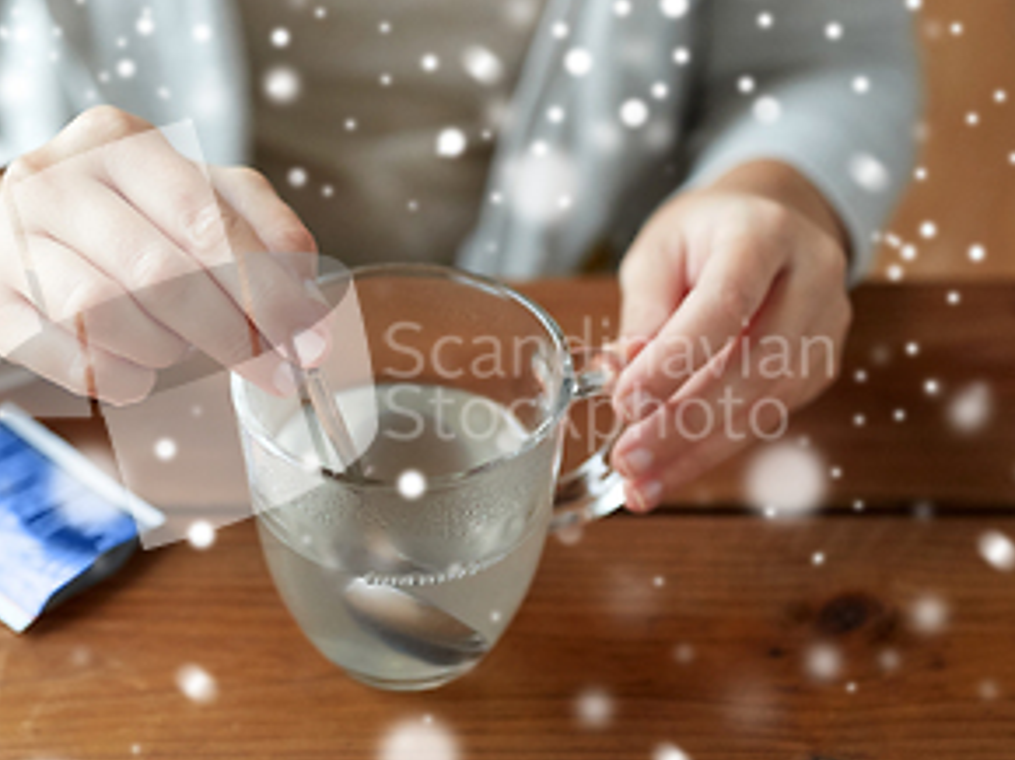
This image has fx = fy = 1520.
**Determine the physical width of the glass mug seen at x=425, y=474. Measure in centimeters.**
I'd estimate 9.7 cm.

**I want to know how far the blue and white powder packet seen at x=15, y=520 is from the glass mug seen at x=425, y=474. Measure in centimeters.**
~13.0 cm

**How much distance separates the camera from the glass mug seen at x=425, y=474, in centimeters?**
That's 39.1 cm.

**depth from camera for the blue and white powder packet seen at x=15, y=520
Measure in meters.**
Roughly 0.443 m from the viewpoint.

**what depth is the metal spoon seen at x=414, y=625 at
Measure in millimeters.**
That's 380 mm.

